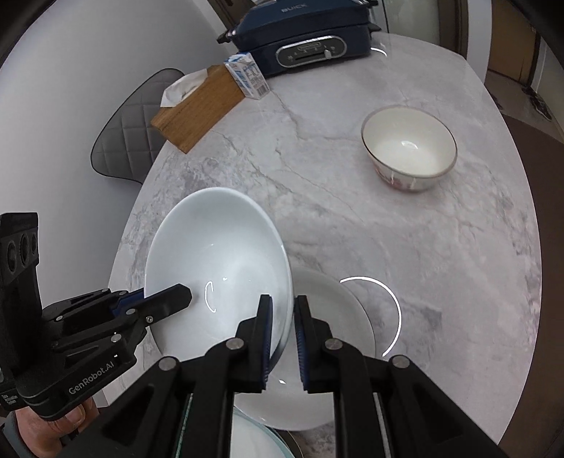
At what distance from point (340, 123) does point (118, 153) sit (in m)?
0.760

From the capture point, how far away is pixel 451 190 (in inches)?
8.62

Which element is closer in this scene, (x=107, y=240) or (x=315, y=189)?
(x=315, y=189)

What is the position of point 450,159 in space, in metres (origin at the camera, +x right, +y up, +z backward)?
(0.185, 0.081, -0.183)

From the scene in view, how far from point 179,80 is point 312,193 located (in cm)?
38.7

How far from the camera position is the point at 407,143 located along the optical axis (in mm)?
256

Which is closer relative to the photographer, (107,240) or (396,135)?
(396,135)

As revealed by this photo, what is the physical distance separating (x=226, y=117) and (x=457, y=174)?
1.466ft

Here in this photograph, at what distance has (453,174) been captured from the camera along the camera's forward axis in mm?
224

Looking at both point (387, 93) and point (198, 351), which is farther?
point (387, 93)

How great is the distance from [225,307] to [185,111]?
403 mm

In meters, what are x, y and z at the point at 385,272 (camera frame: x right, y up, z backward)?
(0.112, -0.045, -0.218)

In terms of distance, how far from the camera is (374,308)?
208mm

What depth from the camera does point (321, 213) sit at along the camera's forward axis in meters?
0.270

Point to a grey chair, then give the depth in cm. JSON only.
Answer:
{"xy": [135, 128], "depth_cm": 63.1}

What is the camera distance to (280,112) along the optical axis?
1.232 feet

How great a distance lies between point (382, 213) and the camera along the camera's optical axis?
243 millimetres

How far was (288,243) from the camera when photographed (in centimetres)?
27.1

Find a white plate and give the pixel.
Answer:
(338, 313)
